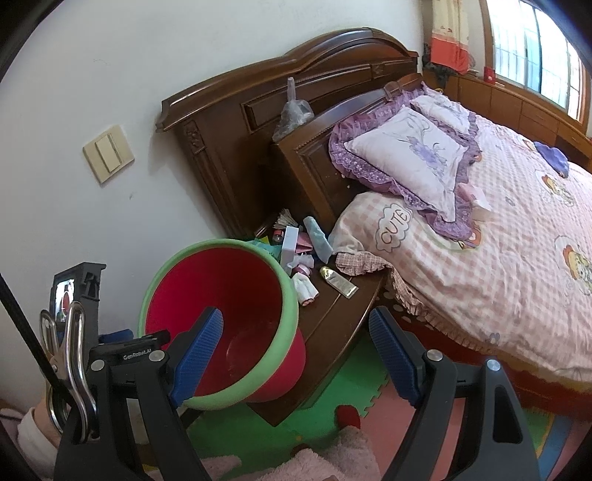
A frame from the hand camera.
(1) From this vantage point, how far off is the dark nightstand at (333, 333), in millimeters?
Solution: Approximately 475 mm.
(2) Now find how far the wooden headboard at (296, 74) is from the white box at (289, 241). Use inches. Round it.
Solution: Approximately 19 in.
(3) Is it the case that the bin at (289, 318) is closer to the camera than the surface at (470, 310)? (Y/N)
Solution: Y.
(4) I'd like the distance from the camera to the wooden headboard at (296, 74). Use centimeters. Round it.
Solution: Approximately 52 cm.
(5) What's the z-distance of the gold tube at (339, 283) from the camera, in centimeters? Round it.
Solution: Approximately 55 cm.
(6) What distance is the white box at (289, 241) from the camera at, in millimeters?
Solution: Approximately 526 mm.
